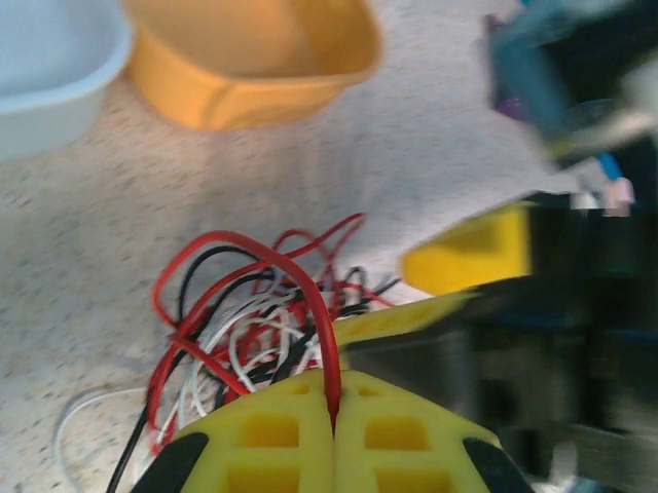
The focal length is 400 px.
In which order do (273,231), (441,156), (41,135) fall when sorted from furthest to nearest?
(441,156) → (273,231) → (41,135)

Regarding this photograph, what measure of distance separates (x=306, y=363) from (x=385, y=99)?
0.781 feet

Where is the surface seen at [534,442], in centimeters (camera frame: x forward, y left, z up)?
(9.3, -4.8, -4.6)

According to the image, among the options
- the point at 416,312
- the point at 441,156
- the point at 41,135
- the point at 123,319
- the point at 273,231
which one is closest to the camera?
the point at 416,312

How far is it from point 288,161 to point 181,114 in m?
0.08

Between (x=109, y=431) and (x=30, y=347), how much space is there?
5.2 centimetres

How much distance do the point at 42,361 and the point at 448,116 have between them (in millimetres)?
370

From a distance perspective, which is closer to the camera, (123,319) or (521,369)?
(521,369)

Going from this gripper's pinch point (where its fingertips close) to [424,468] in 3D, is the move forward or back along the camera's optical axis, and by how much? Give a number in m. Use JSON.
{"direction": "back", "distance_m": 0.035}

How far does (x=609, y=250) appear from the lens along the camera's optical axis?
0.356ft

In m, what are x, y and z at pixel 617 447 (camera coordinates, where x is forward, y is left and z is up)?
(0.083, -0.060, -0.042)

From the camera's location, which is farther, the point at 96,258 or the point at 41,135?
the point at 96,258

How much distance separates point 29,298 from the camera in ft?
0.60

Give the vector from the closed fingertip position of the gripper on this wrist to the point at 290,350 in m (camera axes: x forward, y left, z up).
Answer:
(0.136, 0.023, -0.026)

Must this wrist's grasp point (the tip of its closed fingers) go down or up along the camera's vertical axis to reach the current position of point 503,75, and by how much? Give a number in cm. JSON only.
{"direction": "up", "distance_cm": 7.4}

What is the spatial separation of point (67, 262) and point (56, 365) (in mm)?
48

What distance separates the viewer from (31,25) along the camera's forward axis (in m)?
0.21

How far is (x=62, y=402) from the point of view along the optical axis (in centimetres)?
17.7

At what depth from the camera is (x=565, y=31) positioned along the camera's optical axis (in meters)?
0.08

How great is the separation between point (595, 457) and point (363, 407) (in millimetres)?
55

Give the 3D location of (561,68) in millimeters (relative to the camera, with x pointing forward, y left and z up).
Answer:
(86, -51, 39)

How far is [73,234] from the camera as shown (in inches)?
7.83

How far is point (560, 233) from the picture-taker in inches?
5.89

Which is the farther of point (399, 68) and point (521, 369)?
point (399, 68)

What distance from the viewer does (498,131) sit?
0.43 m

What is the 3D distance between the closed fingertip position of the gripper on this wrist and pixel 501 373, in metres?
0.04

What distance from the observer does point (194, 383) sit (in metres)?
0.20
